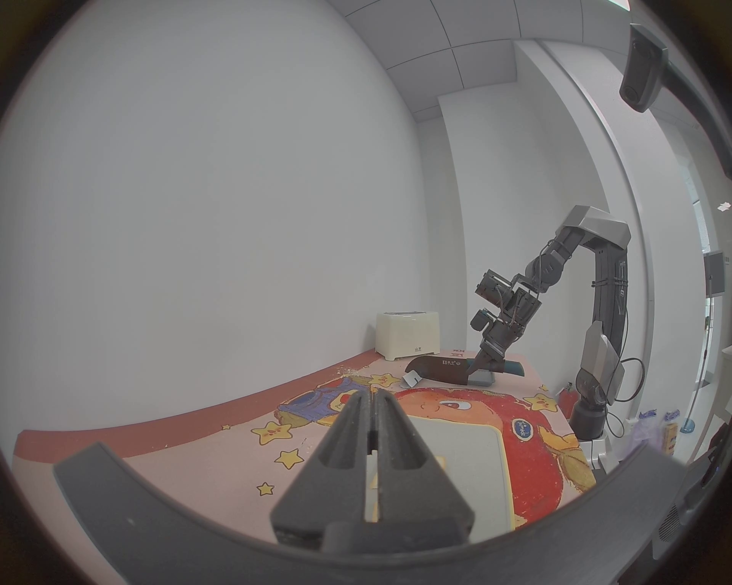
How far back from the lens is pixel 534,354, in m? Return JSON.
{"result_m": 1.170}

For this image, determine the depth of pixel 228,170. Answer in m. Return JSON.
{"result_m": 0.322}

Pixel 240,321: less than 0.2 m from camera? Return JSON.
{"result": false}

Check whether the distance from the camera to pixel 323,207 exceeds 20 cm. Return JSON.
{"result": true}

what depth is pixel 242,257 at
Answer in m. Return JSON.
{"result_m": 0.369}

